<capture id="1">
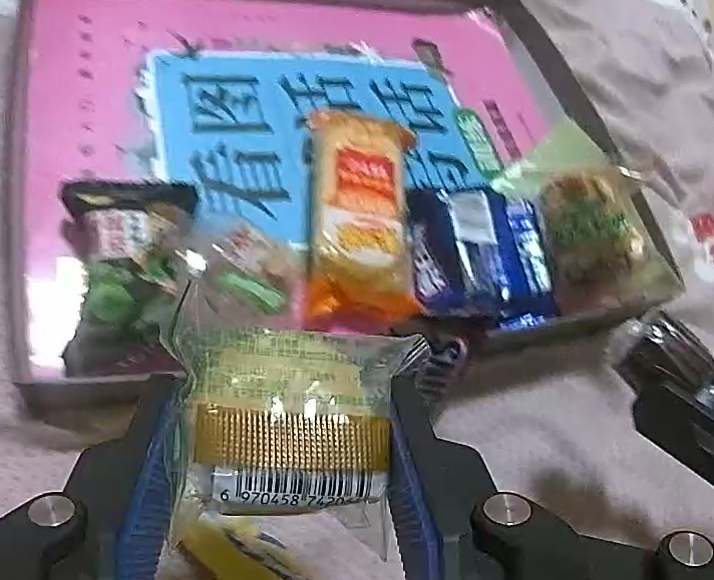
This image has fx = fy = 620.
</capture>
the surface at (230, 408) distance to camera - 10 cm.
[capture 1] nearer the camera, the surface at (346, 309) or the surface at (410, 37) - The surface at (346, 309).
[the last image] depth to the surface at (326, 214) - 23 cm.
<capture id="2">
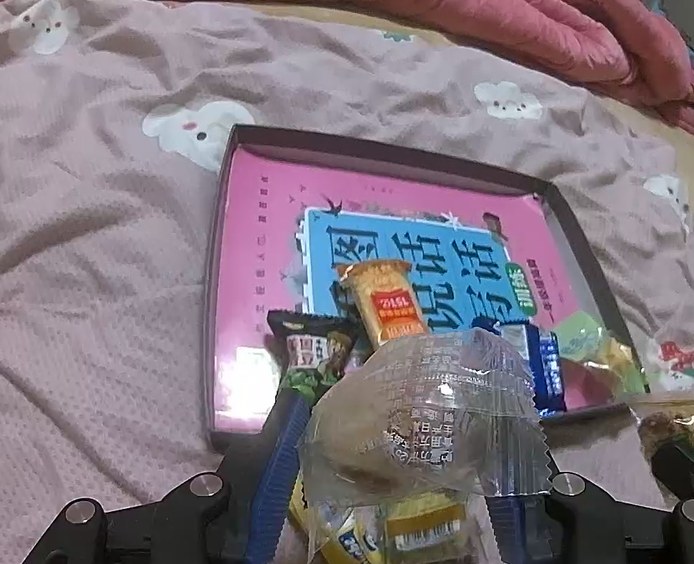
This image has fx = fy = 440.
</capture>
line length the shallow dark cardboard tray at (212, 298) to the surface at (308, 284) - 7 cm.
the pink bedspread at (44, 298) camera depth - 22 cm.
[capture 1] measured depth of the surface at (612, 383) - 28 cm.
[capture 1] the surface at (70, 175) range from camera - 22 cm.
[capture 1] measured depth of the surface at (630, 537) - 24 cm.
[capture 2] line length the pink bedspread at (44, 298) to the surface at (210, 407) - 13 cm.
